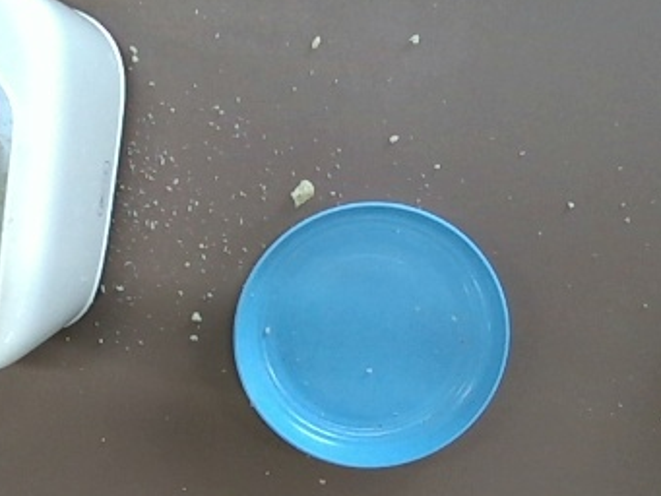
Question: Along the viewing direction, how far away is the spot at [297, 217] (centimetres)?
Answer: 55.6 centimetres.

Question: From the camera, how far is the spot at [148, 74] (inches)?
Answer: 21.1 inches.

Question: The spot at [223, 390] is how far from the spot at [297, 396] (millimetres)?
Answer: 57 millimetres.

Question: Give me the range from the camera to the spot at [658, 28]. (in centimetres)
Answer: 55.4 centimetres.

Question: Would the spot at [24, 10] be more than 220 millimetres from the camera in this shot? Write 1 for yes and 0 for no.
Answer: 1

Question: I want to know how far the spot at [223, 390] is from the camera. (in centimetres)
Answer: 57.0 centimetres.

